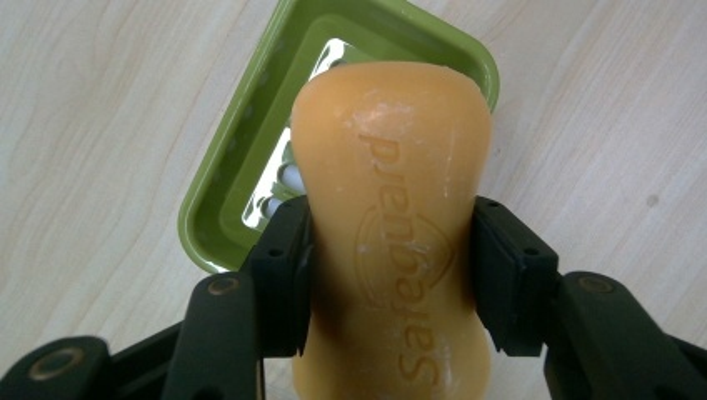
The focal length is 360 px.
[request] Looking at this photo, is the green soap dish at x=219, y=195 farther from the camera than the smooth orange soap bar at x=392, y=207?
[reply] Yes
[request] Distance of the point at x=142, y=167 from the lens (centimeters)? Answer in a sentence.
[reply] The distance between the lens and the point at x=142, y=167 is 17 cm.
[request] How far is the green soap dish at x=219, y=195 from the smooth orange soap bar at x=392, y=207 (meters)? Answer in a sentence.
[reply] In the real scene, the green soap dish at x=219, y=195 and the smooth orange soap bar at x=392, y=207 are separated by 0.10 m, point to point.
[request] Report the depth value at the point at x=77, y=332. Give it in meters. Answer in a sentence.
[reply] The point at x=77, y=332 has a depth from the camera of 0.18 m.
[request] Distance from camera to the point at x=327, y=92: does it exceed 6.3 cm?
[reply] Yes
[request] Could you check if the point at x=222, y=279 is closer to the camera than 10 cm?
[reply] Yes
